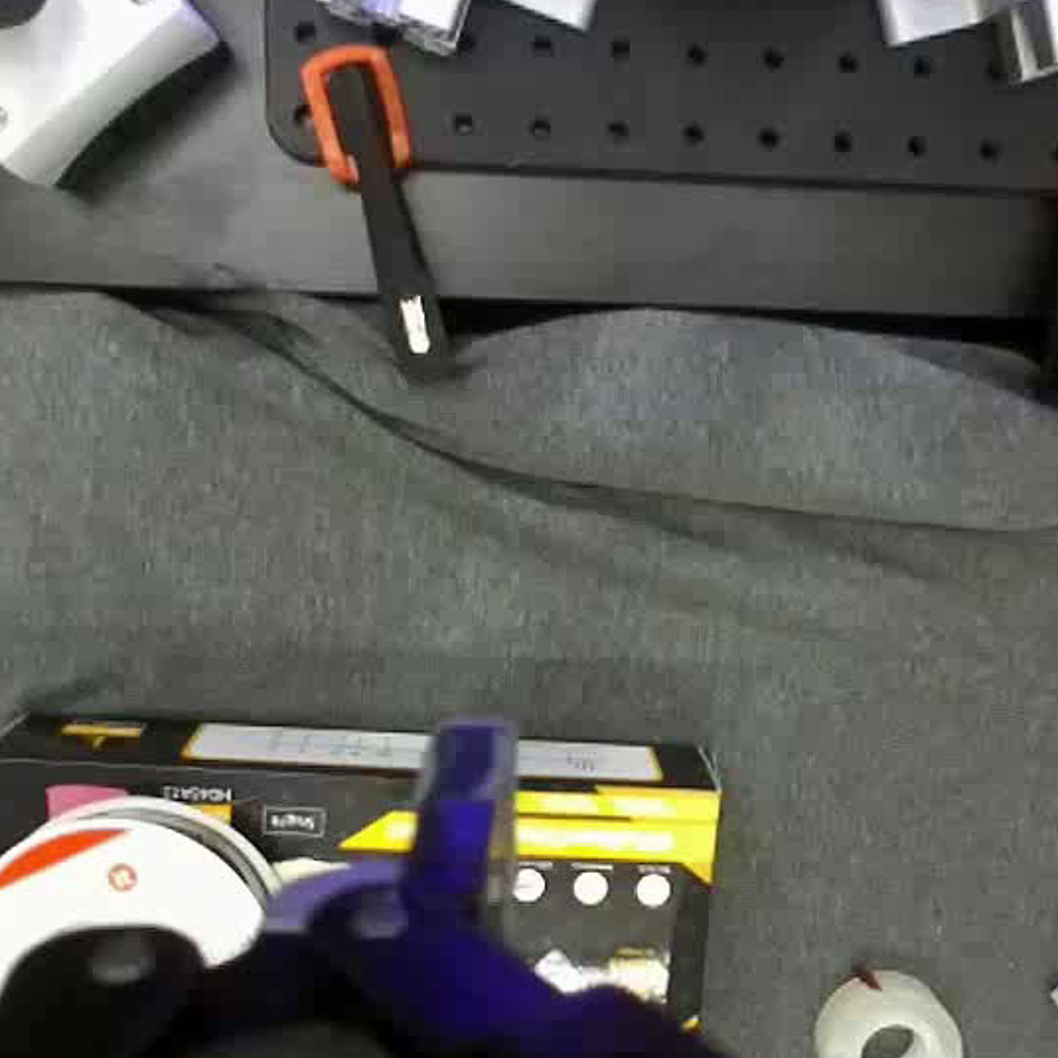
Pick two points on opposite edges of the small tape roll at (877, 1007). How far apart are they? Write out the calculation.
True size ≈ 5.5 cm
Opposite edges: (815, 1046), (956, 1028)
Size in the image = √((956 - 815)² + (1046 - 1028)²) = 142 px
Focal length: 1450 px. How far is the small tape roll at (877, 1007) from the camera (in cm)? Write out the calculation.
Distance = focal length × true size / size in the image = 1450 × 5.5 / 142 = 56.2 cm
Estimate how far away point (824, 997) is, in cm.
57.2
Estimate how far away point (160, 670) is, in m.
0.52
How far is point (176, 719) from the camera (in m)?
0.53
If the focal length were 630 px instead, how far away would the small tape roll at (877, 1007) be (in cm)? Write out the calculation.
Distance = focal length × true size / size in the image = 630 × 5.5 / 142 = 24.4 cm
